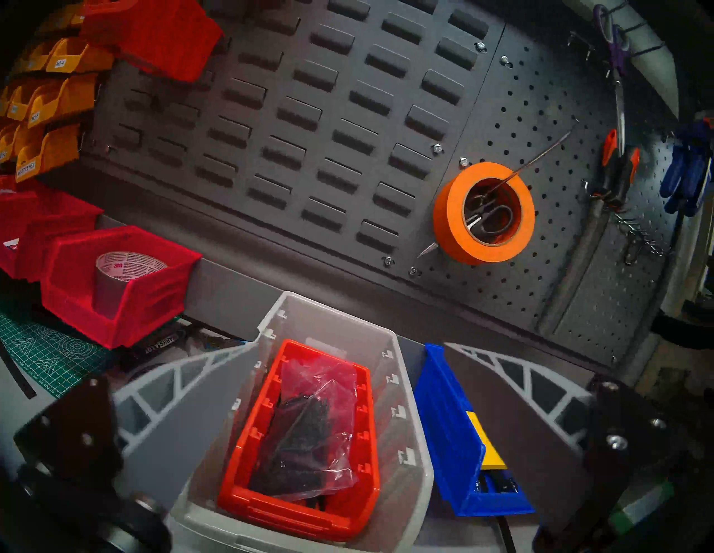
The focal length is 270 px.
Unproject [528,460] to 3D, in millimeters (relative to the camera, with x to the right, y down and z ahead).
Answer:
(46, 48, 60)

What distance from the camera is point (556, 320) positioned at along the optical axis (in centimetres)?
35.0

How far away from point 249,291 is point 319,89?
26.0 cm

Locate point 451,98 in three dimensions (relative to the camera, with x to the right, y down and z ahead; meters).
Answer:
(0.122, -0.218, 0.310)

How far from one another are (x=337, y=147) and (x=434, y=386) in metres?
0.305

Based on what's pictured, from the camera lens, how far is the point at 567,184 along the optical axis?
0.334m

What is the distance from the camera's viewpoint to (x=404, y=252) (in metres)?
0.353

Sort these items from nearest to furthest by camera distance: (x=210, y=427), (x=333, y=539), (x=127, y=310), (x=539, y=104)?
(x=210, y=427) → (x=333, y=539) → (x=127, y=310) → (x=539, y=104)

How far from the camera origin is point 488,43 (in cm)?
29.4

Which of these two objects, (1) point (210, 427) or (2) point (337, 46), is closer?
(1) point (210, 427)

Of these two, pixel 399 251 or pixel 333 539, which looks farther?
pixel 399 251

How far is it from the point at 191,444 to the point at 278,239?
0.991ft

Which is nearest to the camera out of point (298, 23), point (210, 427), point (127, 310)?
point (210, 427)

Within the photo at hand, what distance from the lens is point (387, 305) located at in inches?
15.49

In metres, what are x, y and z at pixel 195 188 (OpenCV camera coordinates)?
(-0.201, -0.110, 0.330)

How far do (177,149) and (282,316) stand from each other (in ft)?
0.840

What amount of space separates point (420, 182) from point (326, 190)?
11.9 centimetres

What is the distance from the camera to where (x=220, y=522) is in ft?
0.436

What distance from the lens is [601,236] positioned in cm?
33.1

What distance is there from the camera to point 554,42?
289 mm

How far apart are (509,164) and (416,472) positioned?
1.175ft

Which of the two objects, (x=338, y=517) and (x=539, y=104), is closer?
(x=338, y=517)

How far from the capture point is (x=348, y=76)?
11.93 inches
